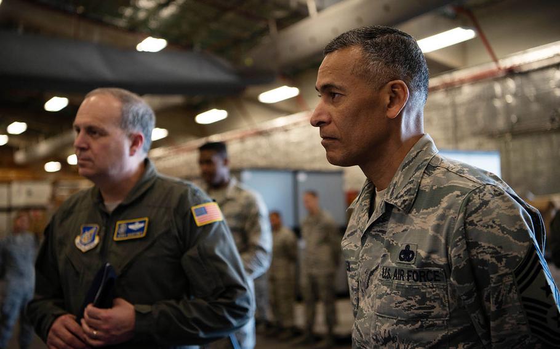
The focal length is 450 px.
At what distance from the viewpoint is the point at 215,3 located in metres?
6.21

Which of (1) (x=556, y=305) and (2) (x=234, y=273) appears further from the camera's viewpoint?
(2) (x=234, y=273)

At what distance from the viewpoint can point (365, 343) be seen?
3.35ft

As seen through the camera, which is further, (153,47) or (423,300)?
(153,47)

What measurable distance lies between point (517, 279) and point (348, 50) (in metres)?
0.63

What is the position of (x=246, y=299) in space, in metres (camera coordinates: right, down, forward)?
(-0.11, 0.42, 1.51)

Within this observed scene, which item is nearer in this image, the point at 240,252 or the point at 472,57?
the point at 240,252

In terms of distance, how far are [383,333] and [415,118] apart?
1.70 ft

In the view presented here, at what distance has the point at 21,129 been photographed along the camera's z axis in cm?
1341

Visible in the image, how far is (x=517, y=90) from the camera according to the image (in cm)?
587

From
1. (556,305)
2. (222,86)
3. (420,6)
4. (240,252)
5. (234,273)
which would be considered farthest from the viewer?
(222,86)

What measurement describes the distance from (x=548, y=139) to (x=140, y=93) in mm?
5001

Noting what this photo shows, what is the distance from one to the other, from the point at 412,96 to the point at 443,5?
3.44 m

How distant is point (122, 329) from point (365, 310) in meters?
0.77

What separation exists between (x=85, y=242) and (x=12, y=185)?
1105 centimetres

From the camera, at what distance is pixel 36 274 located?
1694 millimetres

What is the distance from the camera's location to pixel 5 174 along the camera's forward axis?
15.8 m

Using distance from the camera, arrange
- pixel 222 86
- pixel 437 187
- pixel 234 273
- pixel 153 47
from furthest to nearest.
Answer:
pixel 153 47
pixel 222 86
pixel 234 273
pixel 437 187

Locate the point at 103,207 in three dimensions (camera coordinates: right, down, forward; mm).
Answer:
(-651, 121, 1643)

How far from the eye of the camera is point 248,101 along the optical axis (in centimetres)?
1005

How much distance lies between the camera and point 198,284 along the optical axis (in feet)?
4.84

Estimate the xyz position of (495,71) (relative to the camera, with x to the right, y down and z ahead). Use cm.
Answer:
(293, -140, 607)

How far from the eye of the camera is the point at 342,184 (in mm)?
8594
